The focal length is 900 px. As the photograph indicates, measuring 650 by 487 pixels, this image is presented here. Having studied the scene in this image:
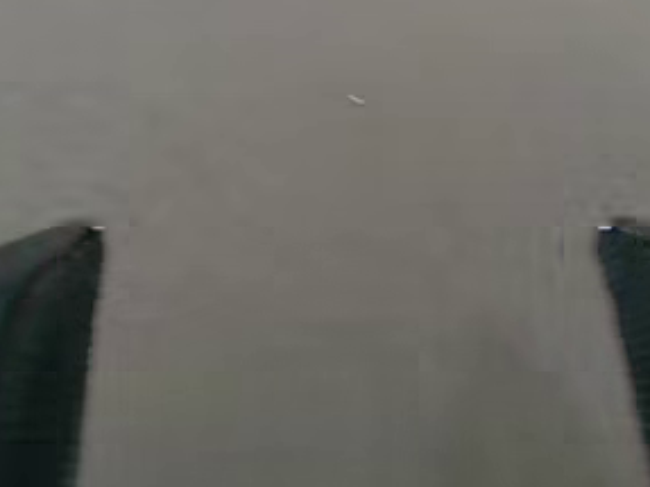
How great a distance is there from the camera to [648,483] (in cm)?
10.1

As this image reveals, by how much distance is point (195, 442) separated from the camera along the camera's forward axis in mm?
100

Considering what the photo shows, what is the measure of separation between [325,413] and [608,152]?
0.067 metres

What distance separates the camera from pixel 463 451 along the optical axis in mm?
104

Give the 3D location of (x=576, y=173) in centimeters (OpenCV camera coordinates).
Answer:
(3.9, -1.1, 14.0)

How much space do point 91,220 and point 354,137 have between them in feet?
0.145

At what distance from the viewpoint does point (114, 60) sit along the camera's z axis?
0.157 meters

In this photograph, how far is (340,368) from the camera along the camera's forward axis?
112 millimetres

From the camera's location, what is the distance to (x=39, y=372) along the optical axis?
76mm

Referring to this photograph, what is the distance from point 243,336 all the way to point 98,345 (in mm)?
18

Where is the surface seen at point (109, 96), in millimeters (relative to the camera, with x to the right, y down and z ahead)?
(-36, -25, 150)

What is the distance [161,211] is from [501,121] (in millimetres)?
58

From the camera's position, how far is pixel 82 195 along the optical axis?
5.20 inches

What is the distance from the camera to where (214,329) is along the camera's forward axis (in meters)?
0.113

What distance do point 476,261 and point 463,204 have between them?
1.2 cm

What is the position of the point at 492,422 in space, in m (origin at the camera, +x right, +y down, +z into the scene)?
(0.019, 0.021, 0.107)

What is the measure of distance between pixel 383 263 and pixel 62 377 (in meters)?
0.055

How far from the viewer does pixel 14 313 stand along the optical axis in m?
0.074
